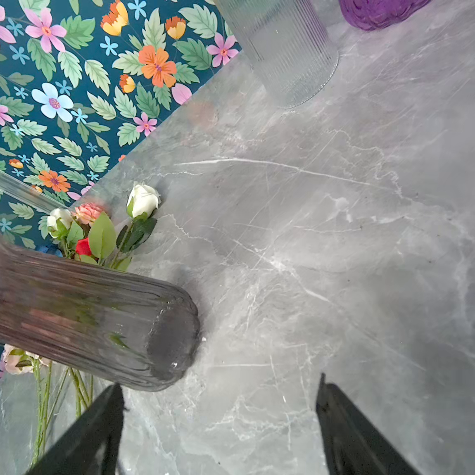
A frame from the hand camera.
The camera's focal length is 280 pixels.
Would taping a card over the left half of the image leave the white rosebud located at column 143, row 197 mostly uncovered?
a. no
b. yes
a.
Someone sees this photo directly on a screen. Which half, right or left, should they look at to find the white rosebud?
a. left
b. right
a.
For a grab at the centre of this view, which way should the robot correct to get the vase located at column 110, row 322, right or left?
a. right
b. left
b.
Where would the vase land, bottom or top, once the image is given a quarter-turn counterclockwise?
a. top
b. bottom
b.
